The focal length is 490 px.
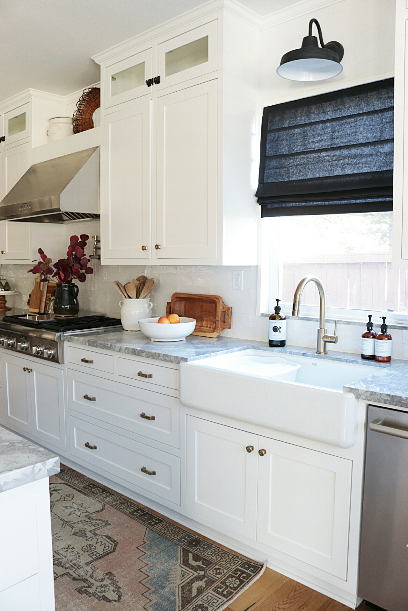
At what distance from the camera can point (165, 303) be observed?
11.4 feet

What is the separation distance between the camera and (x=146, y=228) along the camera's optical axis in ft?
10.0

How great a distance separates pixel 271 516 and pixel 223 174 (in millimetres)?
1710

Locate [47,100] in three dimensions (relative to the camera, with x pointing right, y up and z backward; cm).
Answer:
(-134, 175, -417)

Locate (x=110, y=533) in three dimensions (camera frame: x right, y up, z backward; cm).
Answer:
(-47, -114, -245)

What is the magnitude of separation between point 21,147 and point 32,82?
1.83 feet

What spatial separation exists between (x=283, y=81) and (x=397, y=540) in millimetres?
2359

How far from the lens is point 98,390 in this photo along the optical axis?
294 centimetres

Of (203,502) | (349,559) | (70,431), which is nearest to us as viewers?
(349,559)

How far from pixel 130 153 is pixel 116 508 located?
215 centimetres

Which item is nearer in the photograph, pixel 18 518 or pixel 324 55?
pixel 18 518

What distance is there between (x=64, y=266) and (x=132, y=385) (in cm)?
147

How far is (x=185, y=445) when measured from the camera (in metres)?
2.42

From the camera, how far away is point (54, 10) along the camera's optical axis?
2713mm

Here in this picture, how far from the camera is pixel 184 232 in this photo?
2840mm

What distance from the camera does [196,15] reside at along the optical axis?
8.80ft

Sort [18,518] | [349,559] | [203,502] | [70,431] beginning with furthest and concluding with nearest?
[70,431]
[203,502]
[349,559]
[18,518]

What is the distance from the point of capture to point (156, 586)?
6.72 ft

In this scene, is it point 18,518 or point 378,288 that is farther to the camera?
point 378,288

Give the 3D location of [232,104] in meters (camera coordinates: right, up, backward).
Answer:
(0.16, 1.10, -2.66)

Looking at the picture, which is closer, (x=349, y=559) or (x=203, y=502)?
(x=349, y=559)

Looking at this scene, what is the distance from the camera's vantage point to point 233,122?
267cm

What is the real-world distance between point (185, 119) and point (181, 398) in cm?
157
